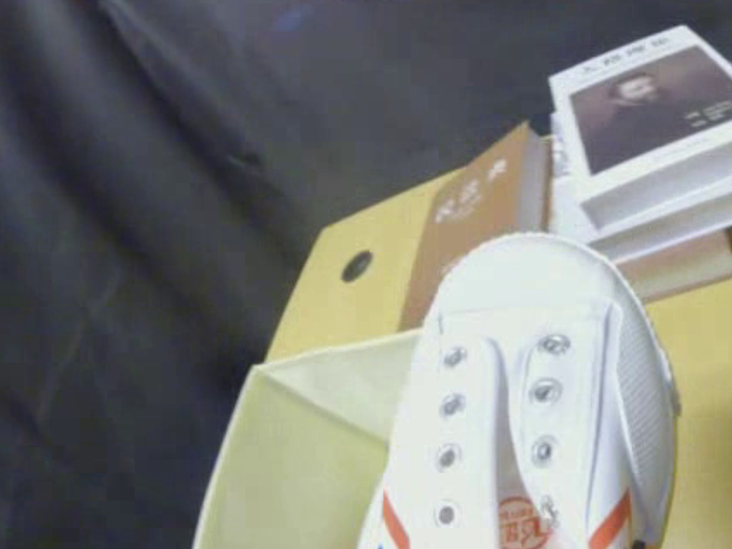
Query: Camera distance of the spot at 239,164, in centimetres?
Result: Approximately 112.3 centimetres.
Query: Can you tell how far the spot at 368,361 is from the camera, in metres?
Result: Approximately 0.366 metres.
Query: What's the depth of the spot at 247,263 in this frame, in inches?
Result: Approximately 43.6 inches.
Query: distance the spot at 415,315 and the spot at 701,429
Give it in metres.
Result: Approximately 0.314 metres.
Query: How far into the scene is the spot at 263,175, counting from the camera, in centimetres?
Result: Approximately 113.4 centimetres.
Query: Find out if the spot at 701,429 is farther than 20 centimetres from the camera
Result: Yes.
